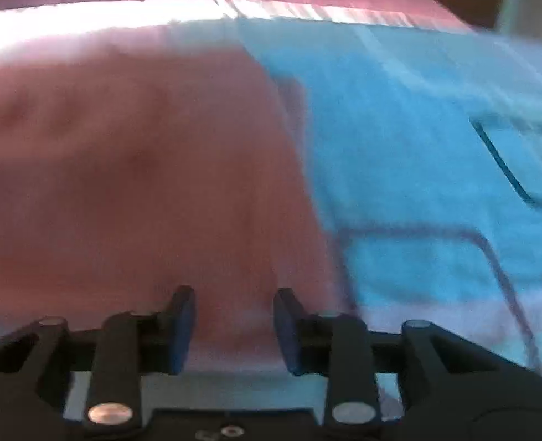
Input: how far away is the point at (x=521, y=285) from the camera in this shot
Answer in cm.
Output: 20.0cm
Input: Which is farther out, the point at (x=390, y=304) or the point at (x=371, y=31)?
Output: The point at (x=371, y=31)
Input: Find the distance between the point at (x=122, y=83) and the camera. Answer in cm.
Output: 24.9cm
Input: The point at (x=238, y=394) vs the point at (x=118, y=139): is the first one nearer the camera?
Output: Yes
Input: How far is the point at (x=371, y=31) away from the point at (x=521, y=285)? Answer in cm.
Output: 34.4cm
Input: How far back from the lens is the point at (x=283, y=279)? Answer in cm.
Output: 15.9cm
